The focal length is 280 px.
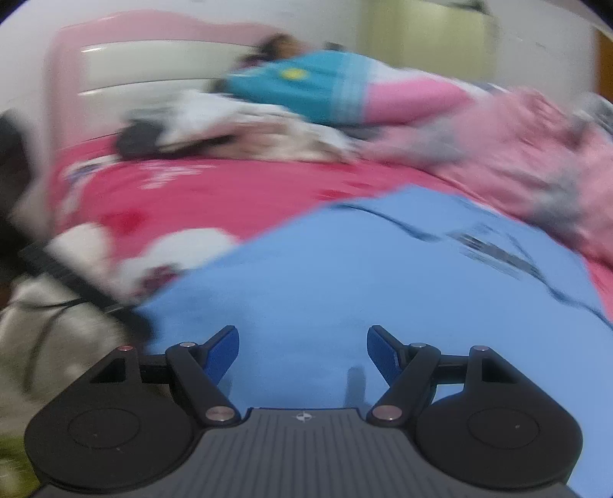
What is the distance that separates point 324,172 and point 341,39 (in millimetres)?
1918

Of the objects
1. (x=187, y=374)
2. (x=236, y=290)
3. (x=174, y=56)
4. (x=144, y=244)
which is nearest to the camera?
(x=187, y=374)

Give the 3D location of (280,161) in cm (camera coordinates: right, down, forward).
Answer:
(-5.6, -23.3, 62.9)

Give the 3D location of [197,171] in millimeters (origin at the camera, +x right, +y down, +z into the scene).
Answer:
(-203, -173, 502)

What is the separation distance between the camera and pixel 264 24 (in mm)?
1189

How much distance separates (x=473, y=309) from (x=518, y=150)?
61.4cm

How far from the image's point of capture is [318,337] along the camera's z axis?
19.3cm

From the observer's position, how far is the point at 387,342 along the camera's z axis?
0.371 ft

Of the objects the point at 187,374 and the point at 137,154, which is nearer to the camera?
the point at 187,374

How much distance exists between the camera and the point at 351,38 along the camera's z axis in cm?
177.8

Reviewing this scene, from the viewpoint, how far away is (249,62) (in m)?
1.085

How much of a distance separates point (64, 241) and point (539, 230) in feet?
2.742

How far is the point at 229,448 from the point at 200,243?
26.3cm

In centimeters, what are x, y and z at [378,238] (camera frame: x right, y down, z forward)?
(8.8, -2.9, 33.5)

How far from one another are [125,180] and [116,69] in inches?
30.92

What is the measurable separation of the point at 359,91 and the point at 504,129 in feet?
1.366

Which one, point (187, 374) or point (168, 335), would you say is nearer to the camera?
point (187, 374)

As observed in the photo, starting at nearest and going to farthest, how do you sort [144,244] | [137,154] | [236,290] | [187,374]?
1. [187,374]
2. [236,290]
3. [144,244]
4. [137,154]

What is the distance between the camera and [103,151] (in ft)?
2.093

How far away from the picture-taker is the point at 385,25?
5.509 feet

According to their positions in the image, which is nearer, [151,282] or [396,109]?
[151,282]

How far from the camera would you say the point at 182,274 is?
24.4 centimetres

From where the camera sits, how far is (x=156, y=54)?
2.761ft
